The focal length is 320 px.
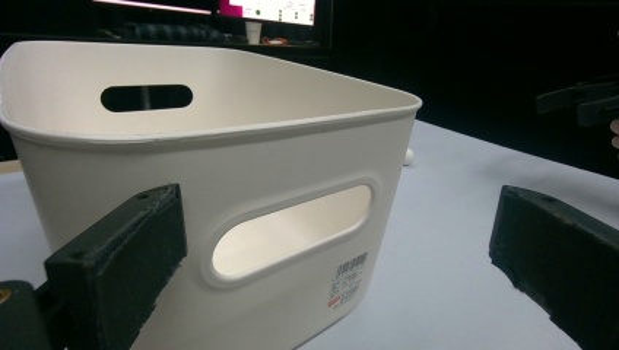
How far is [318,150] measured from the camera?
134mm

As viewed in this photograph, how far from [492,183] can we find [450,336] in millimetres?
307

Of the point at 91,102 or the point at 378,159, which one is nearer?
the point at 378,159

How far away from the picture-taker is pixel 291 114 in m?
0.280

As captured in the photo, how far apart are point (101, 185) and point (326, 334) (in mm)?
171

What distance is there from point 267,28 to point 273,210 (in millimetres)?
1127

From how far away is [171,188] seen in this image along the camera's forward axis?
90mm

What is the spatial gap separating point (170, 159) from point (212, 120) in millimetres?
269

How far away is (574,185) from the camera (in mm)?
467

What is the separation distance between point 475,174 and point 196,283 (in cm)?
45.8

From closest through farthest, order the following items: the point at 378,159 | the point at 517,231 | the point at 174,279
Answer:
the point at 517,231
the point at 174,279
the point at 378,159

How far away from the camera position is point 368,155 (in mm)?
157

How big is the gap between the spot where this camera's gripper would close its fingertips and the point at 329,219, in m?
0.157

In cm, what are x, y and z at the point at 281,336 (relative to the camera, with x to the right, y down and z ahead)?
(-1.6, 9.1, 17.9)

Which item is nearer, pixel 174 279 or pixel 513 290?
pixel 174 279

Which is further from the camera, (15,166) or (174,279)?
(15,166)

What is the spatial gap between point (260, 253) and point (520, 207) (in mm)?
231

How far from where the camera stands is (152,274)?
7.4 cm

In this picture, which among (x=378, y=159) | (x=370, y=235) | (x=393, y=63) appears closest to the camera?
(x=378, y=159)

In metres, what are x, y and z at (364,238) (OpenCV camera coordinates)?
(0.033, 0.038, 0.190)

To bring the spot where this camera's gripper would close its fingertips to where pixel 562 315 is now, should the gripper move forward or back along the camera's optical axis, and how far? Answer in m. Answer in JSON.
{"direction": "back", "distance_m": 0.050}

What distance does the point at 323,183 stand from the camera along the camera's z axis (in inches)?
5.71

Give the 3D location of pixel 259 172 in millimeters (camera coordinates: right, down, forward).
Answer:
(-19, -1, 119)

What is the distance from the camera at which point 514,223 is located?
72 mm

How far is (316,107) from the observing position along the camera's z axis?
0.830 feet

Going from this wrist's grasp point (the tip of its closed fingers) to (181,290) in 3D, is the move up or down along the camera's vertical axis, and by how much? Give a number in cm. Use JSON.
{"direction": "down", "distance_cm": 3.7}

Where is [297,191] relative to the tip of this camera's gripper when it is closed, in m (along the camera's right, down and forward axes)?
(-0.015, 0.000, 0.023)
